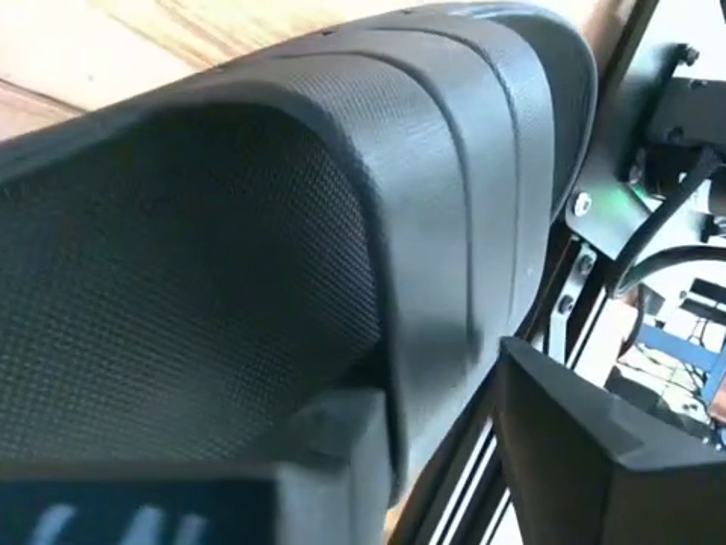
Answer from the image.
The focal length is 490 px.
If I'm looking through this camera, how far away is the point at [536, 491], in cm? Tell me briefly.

It's about 8.0 cm away.

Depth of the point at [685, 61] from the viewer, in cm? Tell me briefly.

It's about 23.1 cm away.

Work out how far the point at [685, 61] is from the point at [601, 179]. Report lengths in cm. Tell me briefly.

That's roughly 7.7 cm.

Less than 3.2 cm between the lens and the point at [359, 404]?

No.

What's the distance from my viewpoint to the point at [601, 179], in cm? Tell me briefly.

Close to 22.6 cm.

